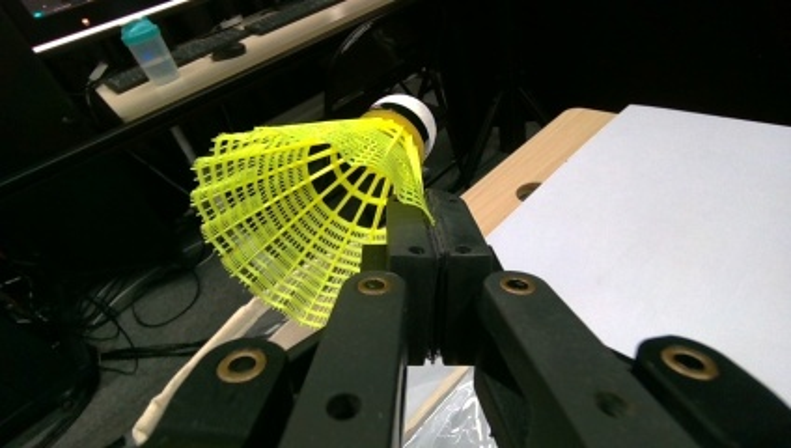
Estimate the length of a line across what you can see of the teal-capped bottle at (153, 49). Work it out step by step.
Real size: about 7.5 cm
Edges: (137, 58), (164, 45)
Size in the image = sqrt((164 - 137)^2 + (58 - 45)^2) = 30 px
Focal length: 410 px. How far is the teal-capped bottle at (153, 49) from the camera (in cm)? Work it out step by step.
Depth = focal length * real size / size in the image = 410 * 7.5 / 30 = 102.5 cm
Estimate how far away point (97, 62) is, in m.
1.31
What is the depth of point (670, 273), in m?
0.40
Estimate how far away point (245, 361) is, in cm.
6.3
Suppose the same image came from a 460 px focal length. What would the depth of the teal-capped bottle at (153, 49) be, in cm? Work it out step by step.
Depth = focal length * real size / size in the image = 460 * 7.5 / 30 = 115.0 cm
